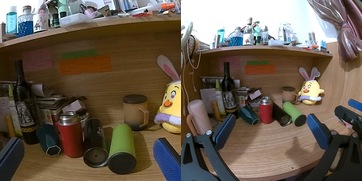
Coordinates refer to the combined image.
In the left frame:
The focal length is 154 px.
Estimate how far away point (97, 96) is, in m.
0.619
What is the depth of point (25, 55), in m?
0.641
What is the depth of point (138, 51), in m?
0.538
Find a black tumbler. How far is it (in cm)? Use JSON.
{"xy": [95, 143], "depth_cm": 38.1}
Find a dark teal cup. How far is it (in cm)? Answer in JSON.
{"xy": [49, 139], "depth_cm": 43.3}
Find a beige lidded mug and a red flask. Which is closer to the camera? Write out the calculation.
Beige lidded mug: at (136, 111), depth ≈ 50.1 cm
Red flask: at (70, 135), depth ≈ 39.8 cm
Compare the depths: 39.8 < 50.1
Answer: red flask
